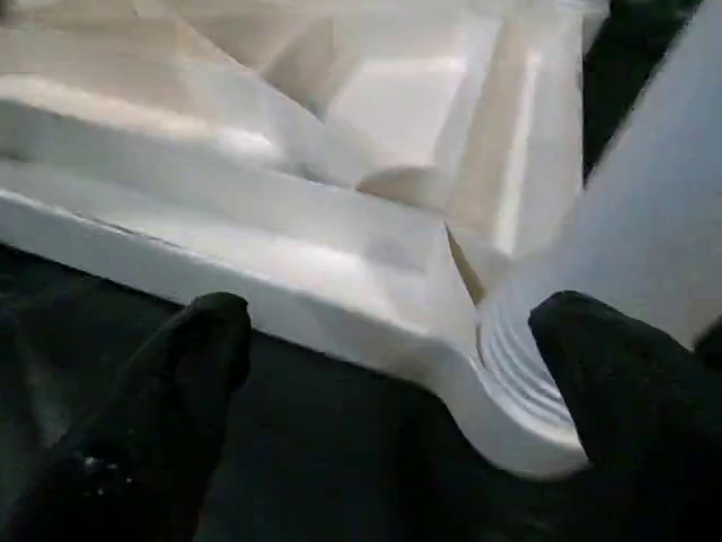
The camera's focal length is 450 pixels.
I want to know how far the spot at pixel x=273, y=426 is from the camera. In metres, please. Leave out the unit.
0.180
